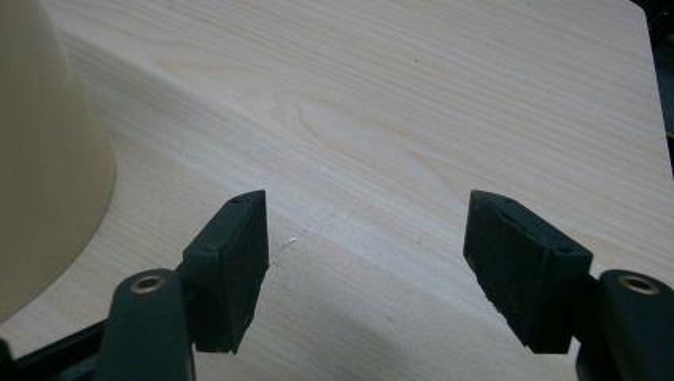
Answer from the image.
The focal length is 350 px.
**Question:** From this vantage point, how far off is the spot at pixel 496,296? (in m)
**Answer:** About 0.087 meters.

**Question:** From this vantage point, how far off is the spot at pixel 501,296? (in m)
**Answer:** About 0.084 meters.

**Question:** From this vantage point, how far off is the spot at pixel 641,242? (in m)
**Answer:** About 0.173 meters.

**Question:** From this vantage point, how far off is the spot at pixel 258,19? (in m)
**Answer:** About 0.243 meters.

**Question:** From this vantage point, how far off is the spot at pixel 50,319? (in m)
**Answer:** About 0.119 meters.

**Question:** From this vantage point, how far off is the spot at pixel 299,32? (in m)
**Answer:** About 0.240 meters.

